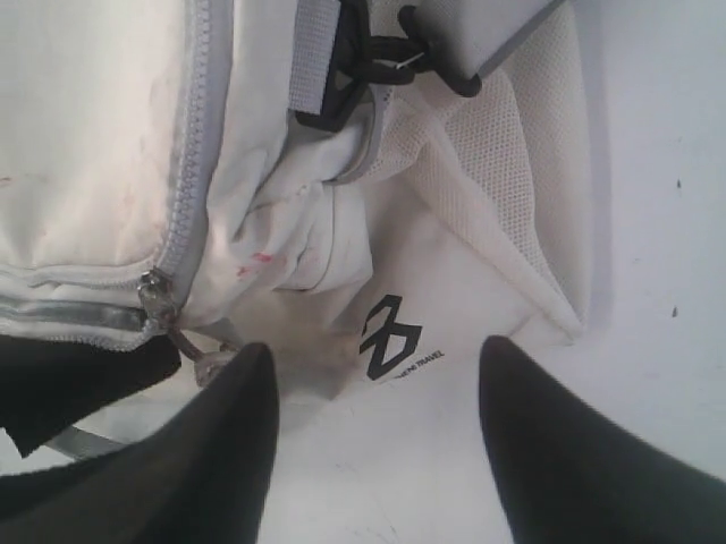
In this photo, of the spot at pixel (326, 461) and the spot at pixel (560, 113), the more distant one is the spot at pixel (326, 461).
From the viewpoint of this photo, the spot at pixel (702, 379) is 0.248 m away.
The spot at pixel (624, 218) has a depth from the camera of 0.258 m.
The distance from the camera to the spot at pixel (251, 67) comes out to 0.173 m.
The z-distance from the camera to the spot at pixel (616, 193) is 0.259 m.
